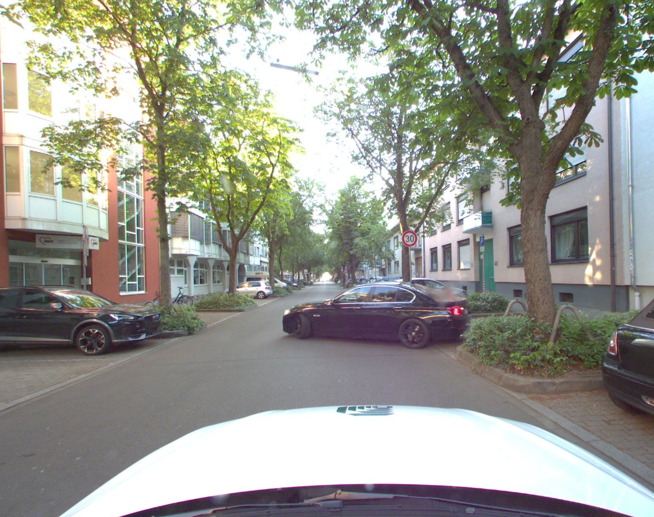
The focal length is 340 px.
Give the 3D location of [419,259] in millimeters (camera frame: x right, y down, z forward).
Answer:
(9766, 82, 34742)

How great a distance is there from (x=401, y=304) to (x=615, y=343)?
174 inches

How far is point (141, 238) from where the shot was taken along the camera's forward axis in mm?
22167

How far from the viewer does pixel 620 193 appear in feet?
31.8

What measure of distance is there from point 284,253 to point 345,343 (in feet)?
115

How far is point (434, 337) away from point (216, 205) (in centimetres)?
1518

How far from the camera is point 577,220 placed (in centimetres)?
1162

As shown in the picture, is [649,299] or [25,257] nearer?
[649,299]

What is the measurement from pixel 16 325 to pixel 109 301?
1.92 metres

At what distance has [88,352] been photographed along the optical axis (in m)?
8.02

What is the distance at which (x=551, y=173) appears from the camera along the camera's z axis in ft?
15.1

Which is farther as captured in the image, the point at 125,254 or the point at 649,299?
the point at 125,254

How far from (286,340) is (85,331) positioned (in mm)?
4400

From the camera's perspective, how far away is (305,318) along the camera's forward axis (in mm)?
8731

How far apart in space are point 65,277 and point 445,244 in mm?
22711

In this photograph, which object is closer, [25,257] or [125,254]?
[25,257]

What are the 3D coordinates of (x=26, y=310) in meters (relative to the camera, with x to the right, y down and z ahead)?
(-6.52, 1.14, 8.18)

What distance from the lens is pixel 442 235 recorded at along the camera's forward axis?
25.8 metres

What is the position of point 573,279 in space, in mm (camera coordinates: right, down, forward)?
(9077, 748, 11681)

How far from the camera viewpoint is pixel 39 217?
13431 millimetres

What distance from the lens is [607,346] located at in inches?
133

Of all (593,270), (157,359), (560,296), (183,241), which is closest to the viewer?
(157,359)

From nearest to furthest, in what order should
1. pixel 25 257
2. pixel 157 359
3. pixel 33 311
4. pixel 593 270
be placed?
pixel 157 359
pixel 33 311
pixel 593 270
pixel 25 257
